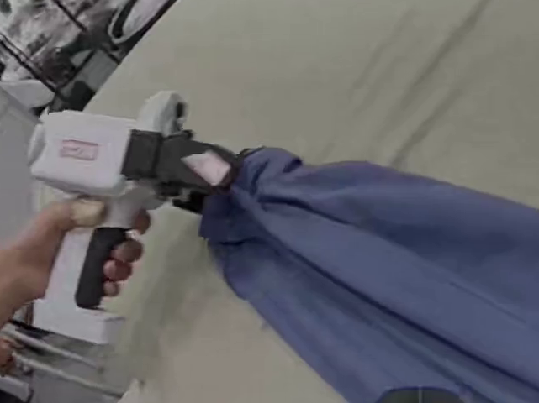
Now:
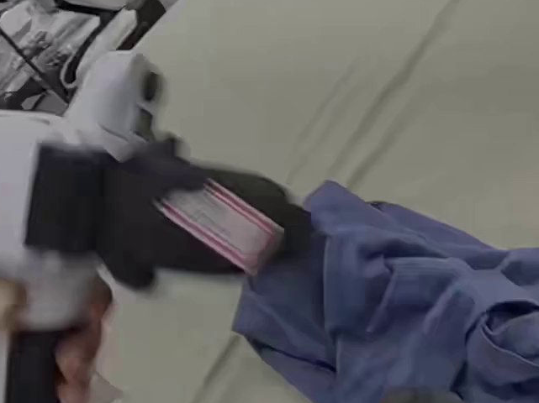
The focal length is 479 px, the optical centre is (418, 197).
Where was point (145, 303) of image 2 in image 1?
[169, 276]
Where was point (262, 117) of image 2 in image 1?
[305, 72]
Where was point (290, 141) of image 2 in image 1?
[335, 100]
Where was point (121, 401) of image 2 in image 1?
[139, 386]
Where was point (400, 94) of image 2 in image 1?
[462, 50]
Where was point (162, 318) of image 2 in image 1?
[186, 295]
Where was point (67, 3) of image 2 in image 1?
out of view
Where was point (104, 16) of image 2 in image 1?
out of view
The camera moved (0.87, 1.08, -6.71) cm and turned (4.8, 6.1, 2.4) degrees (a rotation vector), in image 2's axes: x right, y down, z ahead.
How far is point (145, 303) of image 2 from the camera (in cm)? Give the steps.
In image 1: (169, 276)
Lens distortion: too large to triangulate
Estimated depth ≈ 49.1 cm
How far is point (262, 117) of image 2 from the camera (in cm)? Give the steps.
In image 1: (305, 72)
Lens distortion: too large to triangulate
Estimated depth ≈ 60.8 cm
